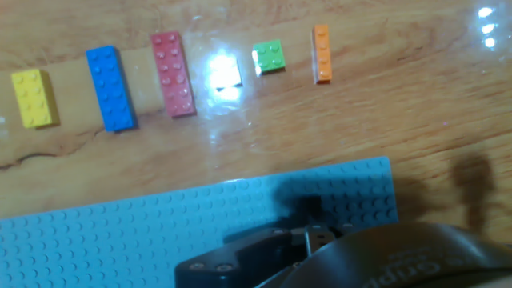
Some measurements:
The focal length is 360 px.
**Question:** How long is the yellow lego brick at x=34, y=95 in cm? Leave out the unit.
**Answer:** 3.2

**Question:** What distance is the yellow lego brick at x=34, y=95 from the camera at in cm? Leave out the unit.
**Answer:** 21.2

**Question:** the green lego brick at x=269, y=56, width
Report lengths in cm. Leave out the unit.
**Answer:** 1.7

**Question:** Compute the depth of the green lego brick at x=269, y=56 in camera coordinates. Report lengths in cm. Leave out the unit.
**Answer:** 21.4

